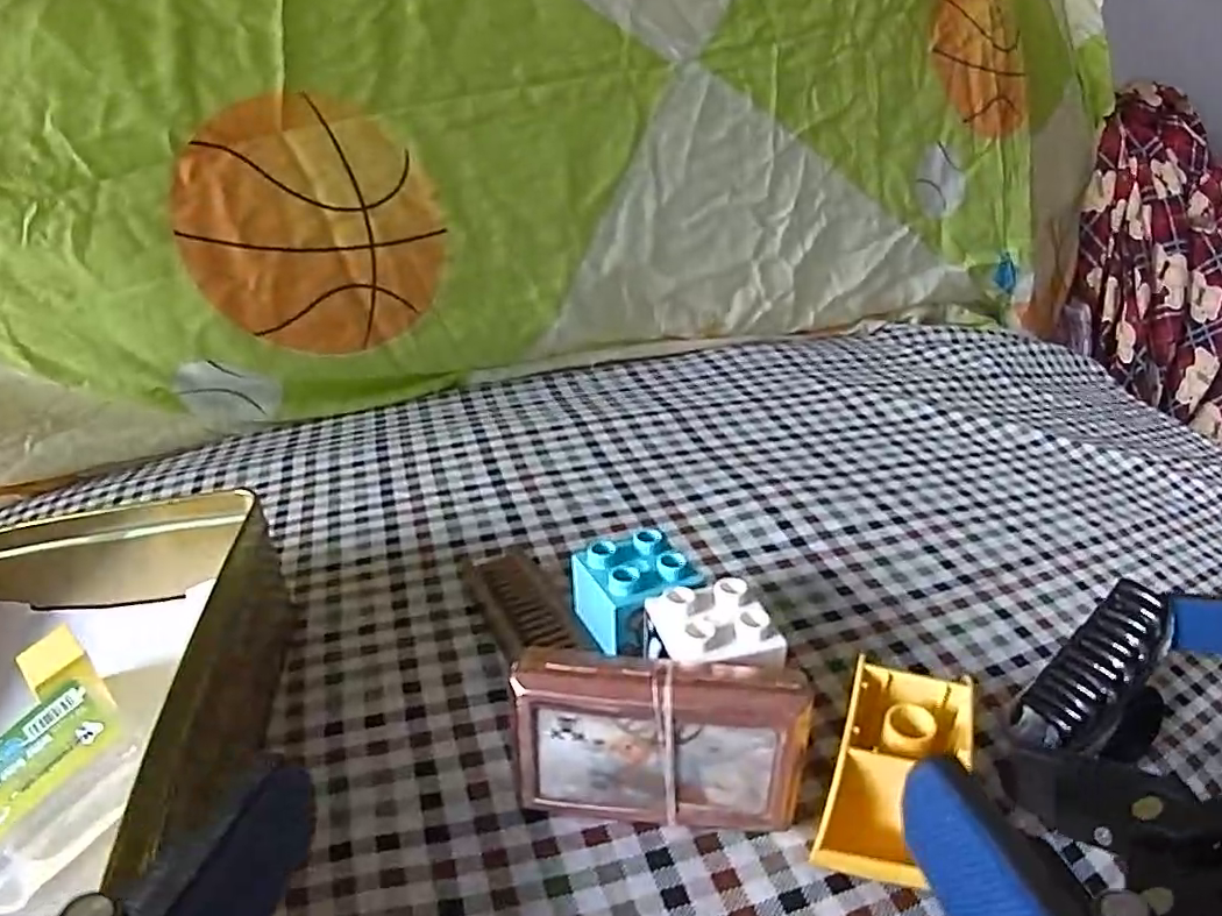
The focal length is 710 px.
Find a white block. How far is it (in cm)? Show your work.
Location: (713, 625)
Edge pixels: (647, 618), (771, 621)
Size in the image = sqrt((771 - 647)^2 + (621 - 618)^2) = 124 px
Real size: about 3.5 cm
Distance = focal length * real size / size in the image = 710 * 3.5 / 124 = 20.0 cm
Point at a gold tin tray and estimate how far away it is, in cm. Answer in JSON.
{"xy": [105, 556], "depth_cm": 24.6}
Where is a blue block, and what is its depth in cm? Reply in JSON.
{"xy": [616, 573], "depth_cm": 21.0}
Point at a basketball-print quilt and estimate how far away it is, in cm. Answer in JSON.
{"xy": [125, 111], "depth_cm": 25.2}
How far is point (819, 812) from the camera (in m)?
0.181
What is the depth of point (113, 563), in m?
0.248
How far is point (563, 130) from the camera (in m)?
0.366
